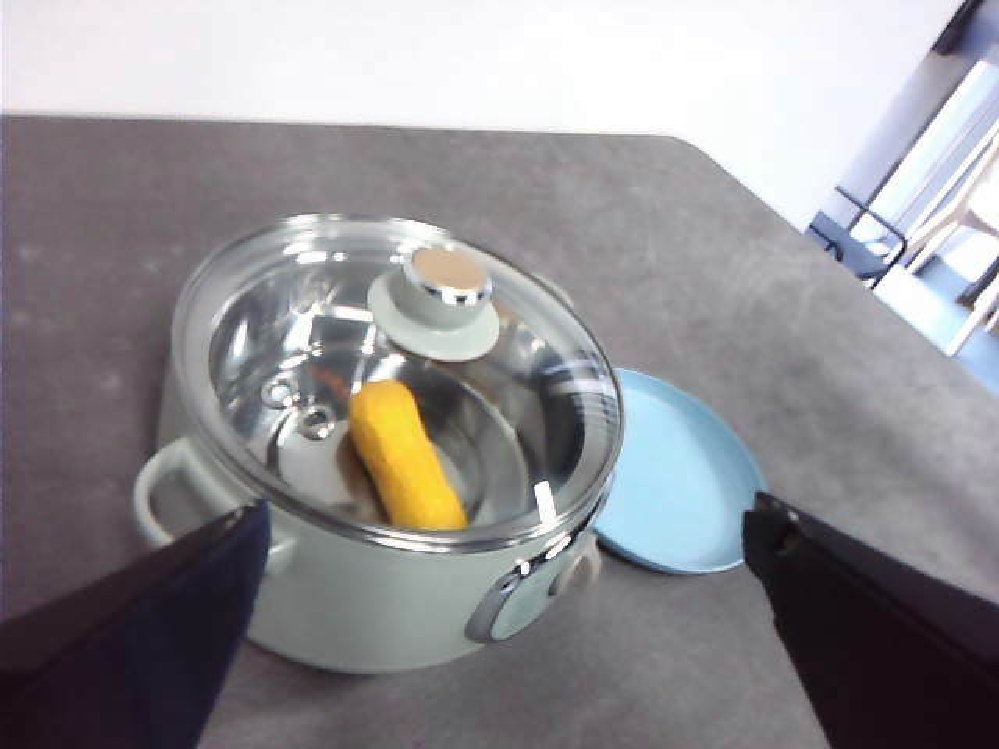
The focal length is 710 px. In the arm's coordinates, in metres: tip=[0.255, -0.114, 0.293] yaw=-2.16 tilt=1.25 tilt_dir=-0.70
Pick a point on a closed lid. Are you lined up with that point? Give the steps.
Closed lid: pixel (433, 301)
Going straight down, the gripper lands: below the image
Error right in the image ≈ -0.010 m
Error up in the image ≈ 0.194 m
Image right, in the arm's axes = (cos(yaw), sin(yaw)) = (cos(-2.16), sin(-2.16)) = (-0.556, -0.831)
Image up, in the arm's axes = (-sin(yaw), cos(yaw)) = (0.831, -0.556)
Move = error right × image right + error up × image up = -0.010 × (-0.556, -0.831) + 0.194 × (0.831, -0.556) = (0.167, -0.100) m
Goal = tip + move = (0.255, -0.114) + (0.167, -0.100) = (0.422, -0.214) m
Length of the move = √(0.167² + (-0.100)²) = 0.195 m
Lined up (within 0.02 m)? 0.195 ≥ 0.02, so no
